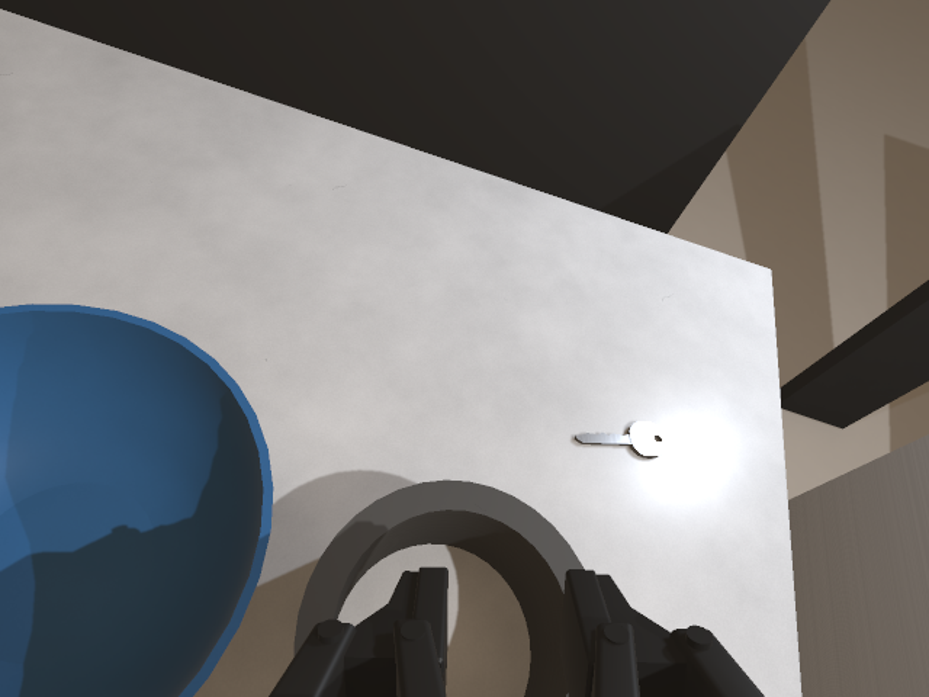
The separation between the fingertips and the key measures 169 millimeters.
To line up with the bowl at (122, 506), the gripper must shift left.
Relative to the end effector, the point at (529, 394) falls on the right.
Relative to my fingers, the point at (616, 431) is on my right.
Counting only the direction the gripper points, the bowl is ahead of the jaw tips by 86 millimeters.
